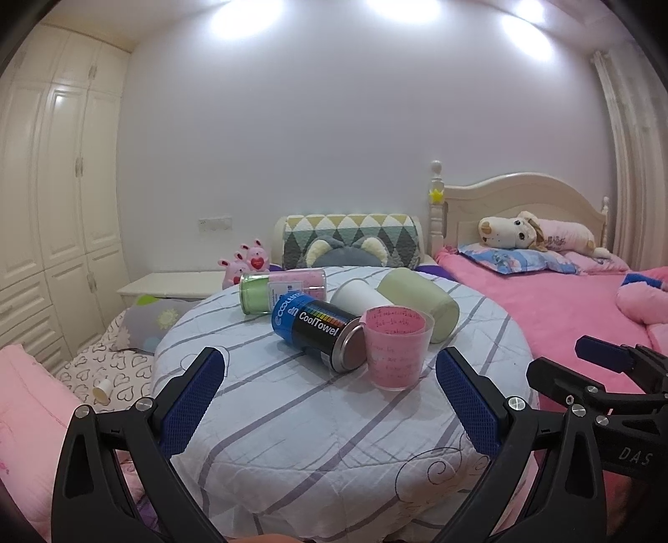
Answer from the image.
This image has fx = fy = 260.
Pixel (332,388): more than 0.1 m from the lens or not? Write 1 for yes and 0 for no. 1
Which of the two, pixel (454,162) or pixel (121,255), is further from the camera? Pixel (121,255)
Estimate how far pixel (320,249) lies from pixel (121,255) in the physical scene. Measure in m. 1.651 m
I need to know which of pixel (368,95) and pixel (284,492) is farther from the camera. Pixel (368,95)
